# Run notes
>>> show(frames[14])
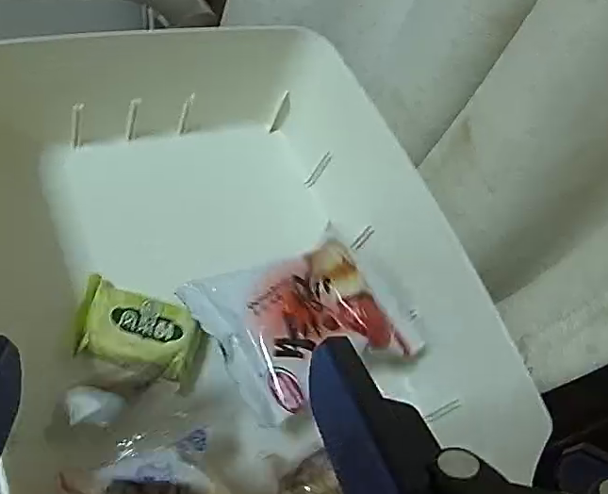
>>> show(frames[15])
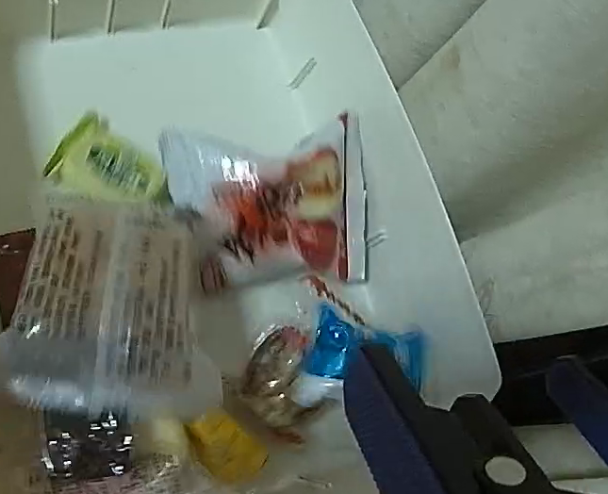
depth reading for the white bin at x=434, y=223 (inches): 11.9
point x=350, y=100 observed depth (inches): 13.3
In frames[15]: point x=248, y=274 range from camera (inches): 12.6
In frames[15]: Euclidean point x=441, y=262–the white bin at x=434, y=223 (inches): 0.8
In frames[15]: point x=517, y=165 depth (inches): 11.7
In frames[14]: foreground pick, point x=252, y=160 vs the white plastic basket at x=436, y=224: white plastic basket at x=436, y=224
